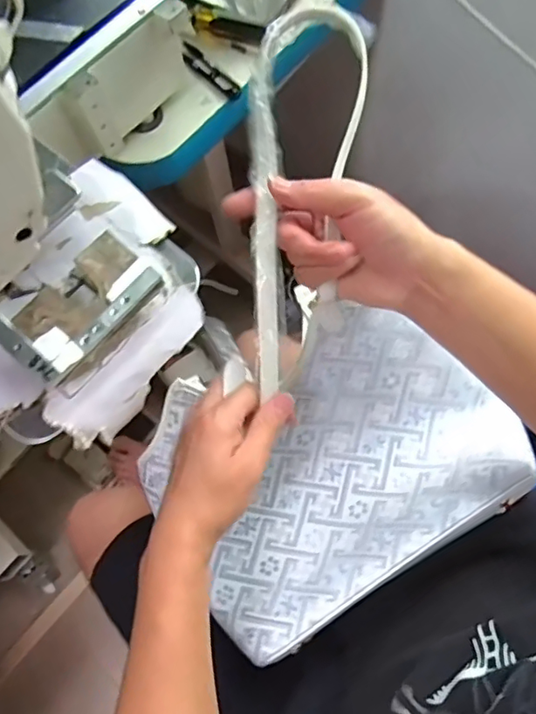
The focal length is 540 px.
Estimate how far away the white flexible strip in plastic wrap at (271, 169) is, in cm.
40.3
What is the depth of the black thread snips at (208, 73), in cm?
59.1
